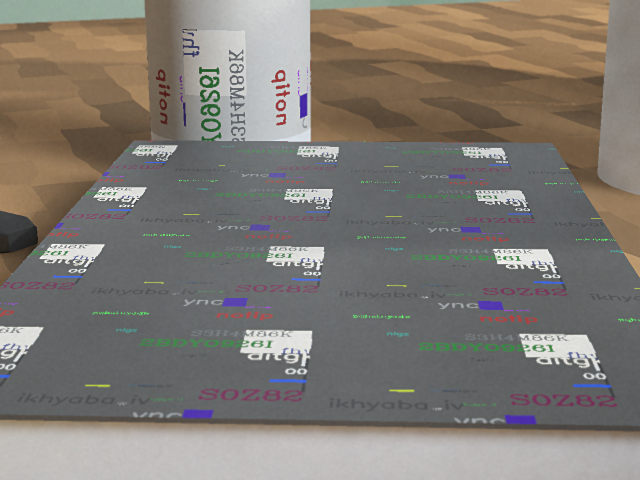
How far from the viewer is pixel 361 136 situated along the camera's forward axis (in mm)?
465

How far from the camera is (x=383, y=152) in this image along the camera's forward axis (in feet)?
1.191

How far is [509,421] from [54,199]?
229 millimetres

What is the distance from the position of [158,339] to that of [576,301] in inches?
3.37

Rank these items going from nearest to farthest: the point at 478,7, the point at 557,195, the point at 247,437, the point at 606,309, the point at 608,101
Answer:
1. the point at 247,437
2. the point at 606,309
3. the point at 557,195
4. the point at 608,101
5. the point at 478,7

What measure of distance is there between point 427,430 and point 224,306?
0.062 metres

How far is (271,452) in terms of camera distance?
7.47 inches

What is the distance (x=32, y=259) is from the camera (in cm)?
26.3

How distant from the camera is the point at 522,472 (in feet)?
0.619

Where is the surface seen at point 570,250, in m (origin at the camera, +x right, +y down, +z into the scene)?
(0.059, 0.002, 0.268)

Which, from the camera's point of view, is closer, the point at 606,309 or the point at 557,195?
the point at 606,309

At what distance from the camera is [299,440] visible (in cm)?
18.9

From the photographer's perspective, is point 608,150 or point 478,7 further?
point 478,7

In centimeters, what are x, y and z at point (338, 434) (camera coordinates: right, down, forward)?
(0.3, 3.2, 18.8)

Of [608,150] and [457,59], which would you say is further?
[457,59]

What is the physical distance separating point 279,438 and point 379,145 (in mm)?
196

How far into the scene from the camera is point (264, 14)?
37.7 centimetres

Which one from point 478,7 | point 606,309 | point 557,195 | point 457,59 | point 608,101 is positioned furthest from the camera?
point 478,7

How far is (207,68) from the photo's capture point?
0.379 m

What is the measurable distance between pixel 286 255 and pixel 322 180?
0.069 meters

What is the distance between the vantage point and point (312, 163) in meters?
0.350

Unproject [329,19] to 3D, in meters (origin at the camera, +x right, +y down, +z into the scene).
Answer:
(0.007, -0.162, 0.840)

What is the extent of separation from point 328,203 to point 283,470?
0.126 m
